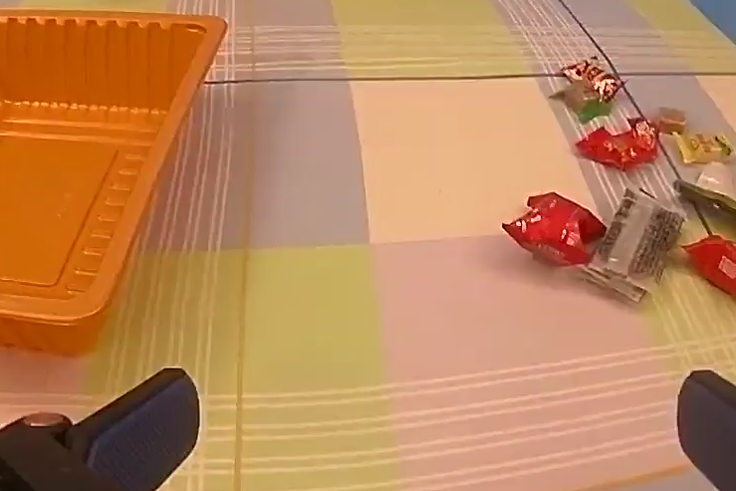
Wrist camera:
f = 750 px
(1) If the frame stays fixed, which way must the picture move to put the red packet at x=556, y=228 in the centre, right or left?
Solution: left
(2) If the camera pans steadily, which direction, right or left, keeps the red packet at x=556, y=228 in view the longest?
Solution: right
